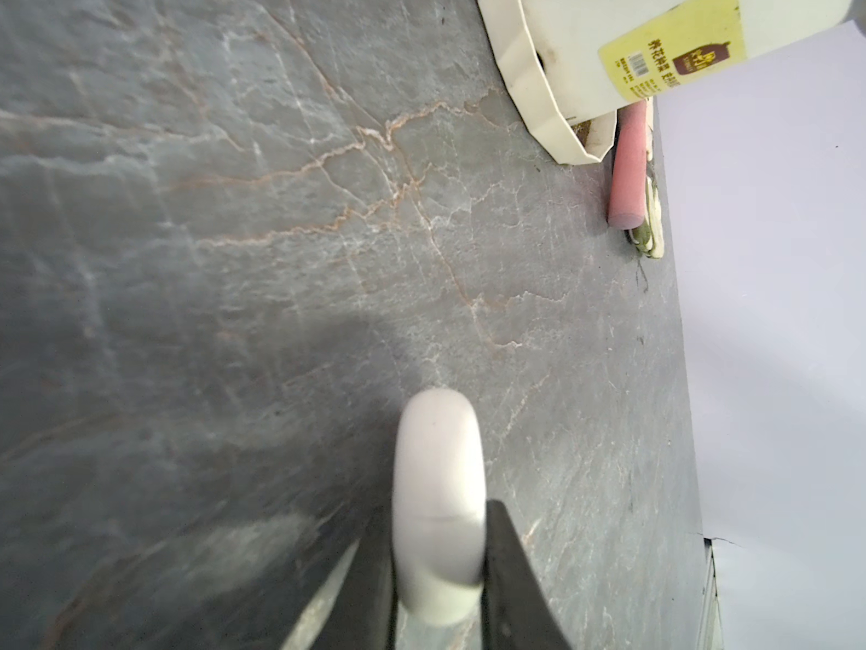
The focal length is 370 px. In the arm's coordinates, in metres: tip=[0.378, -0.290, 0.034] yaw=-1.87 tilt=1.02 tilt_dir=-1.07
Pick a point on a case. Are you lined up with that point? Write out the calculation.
Case: at (438, 493)
Going straight down, the gripper lands at: (381, 511)
Offset right in the picture: about -0.015 m (measured in the arm's xy plane; from this camera angle, the point appears right of the landing spot)
Offset up in the picture: about 0.012 m
Picture right, in the arm's axes = (cos(yaw), sin(yaw)) = (cos(-1.87), sin(-1.87)) = (-0.295, -0.956)
Picture up, in the arm's axes = (-sin(yaw), cos(yaw)) = (0.956, -0.295)
Move = offset right * picture right + offset up * picture up = -0.015 * (-0.295, -0.956) + 0.012 * (0.956, -0.295) = (0.016, 0.011) m
New position = tip + move = (0.378, -0.290) + (0.016, 0.011) = (0.394, -0.279) m
Length of the move = sqrt(0.016^2 + 0.011^2) = 0.019 m
Lined up (within 0.02 m)? 0.019 < 0.02, so yes
